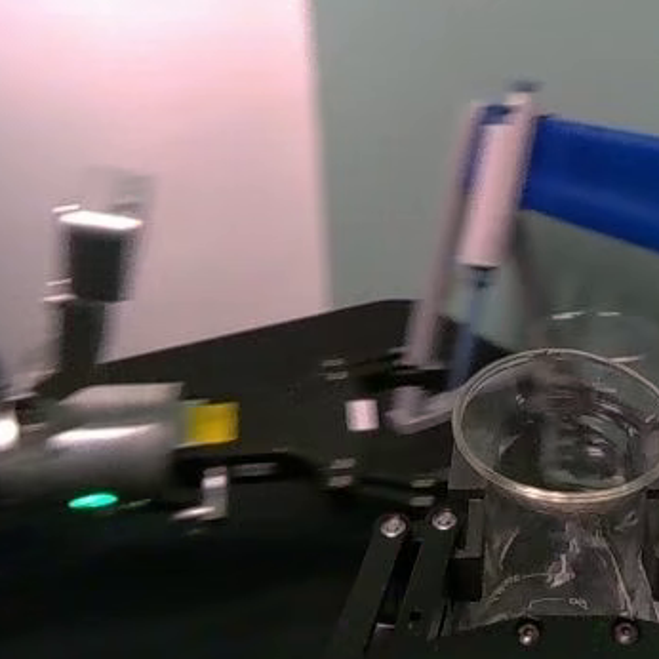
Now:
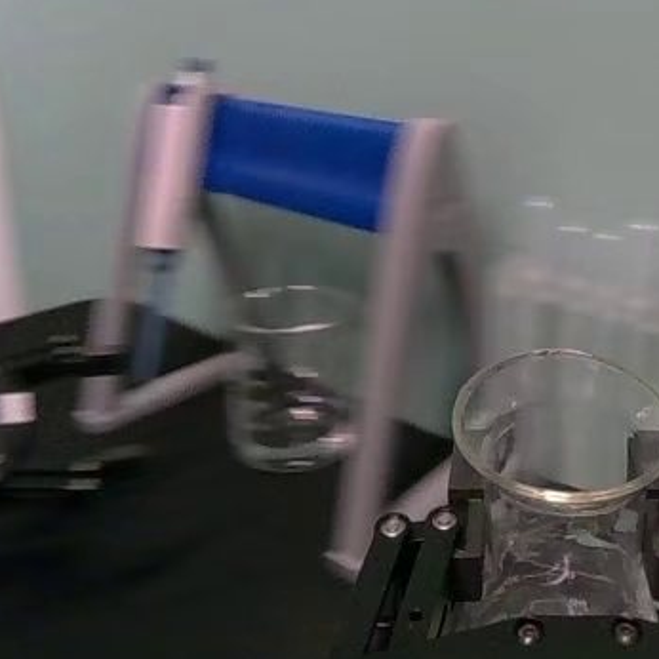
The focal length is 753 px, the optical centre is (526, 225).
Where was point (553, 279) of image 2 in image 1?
out of view
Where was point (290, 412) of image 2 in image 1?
[592, 444]
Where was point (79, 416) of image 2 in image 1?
[392, 416]
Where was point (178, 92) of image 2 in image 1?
[507, 112]
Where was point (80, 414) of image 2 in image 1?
[394, 414]
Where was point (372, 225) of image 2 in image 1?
out of view
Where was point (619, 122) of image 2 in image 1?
out of view
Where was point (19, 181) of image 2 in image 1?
[337, 187]
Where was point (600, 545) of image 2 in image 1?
moved
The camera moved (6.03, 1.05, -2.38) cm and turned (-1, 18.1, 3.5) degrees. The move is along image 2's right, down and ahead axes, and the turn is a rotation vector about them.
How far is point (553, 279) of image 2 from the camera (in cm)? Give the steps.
Same point in image 1: out of view, so can't triangulate
Depth ≈ 45.1 cm
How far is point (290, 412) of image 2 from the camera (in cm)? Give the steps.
Same point in image 1: (592, 444)
Lens distortion: small
With the camera's turn undone = (592, 444) rotated by (1, -18.1, -3.5) degrees = (365, 437)
Shift in x = 365 − 290 = 75 px
Pixels from centre = 365 − 526 = -161 px
Depth = (focal length × move right − pixels from centre × move ahead) / shift = (753 × 6.03 − (-161) × (-2.38)) / 75 = (4540.59 − 383.18) / 75 = 4157.41 / 75 = 55.4 cm
